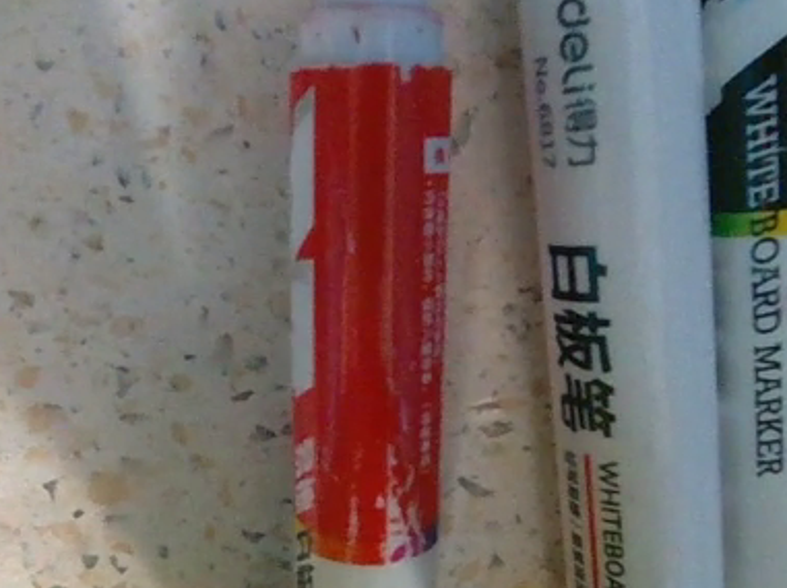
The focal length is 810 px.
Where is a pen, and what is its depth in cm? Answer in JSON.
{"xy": [370, 159], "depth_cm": 6.7}
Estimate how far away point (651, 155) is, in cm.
7.1
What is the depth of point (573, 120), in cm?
7.2
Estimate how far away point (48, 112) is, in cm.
7.7
